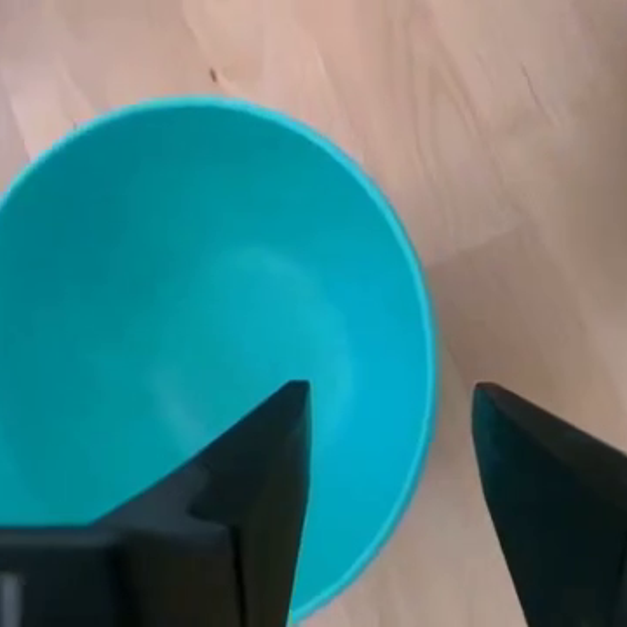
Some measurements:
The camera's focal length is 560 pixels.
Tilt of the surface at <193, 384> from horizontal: 20°
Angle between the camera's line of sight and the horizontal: 73°
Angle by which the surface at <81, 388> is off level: 61°
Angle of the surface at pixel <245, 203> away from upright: 29°
